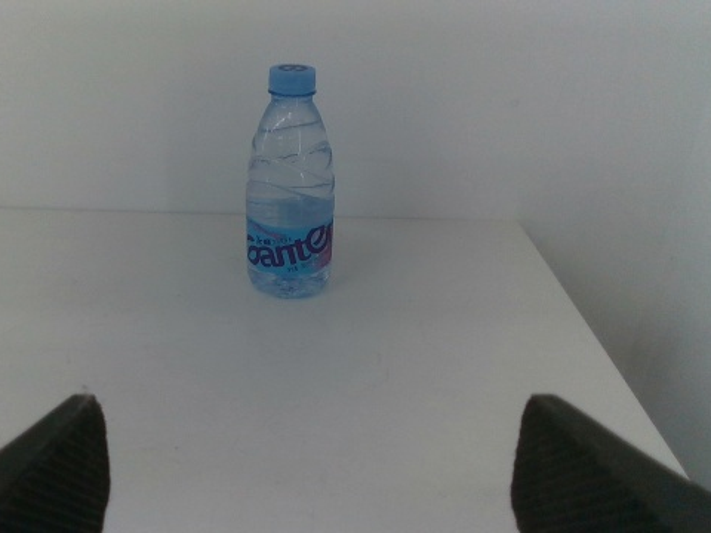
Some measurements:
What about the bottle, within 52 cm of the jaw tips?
Yes.
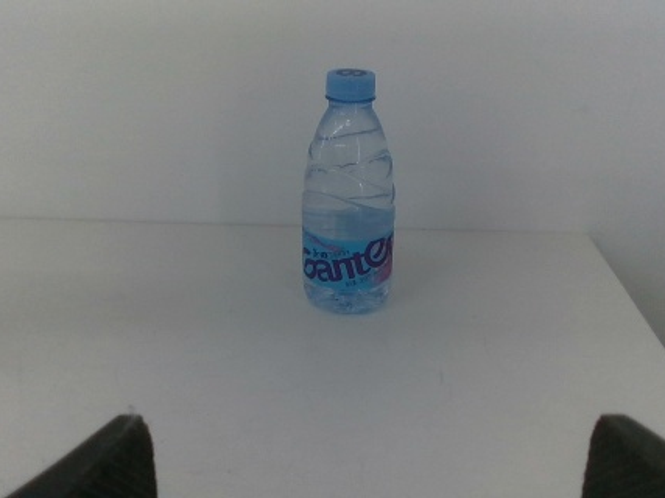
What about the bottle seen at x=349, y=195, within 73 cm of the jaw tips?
Yes.
